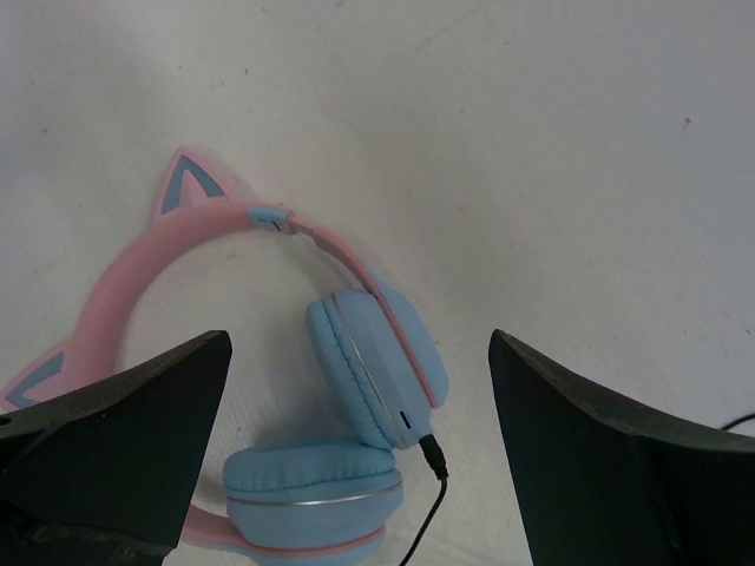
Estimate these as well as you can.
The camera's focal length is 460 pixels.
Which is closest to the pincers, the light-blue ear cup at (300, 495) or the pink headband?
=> light-blue ear cup
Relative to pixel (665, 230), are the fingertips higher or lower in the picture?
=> lower
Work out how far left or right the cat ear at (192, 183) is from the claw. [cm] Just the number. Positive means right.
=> -10.3
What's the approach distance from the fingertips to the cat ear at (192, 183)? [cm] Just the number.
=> 13.7
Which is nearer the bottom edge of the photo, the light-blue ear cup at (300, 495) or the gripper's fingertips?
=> the light-blue ear cup at (300, 495)
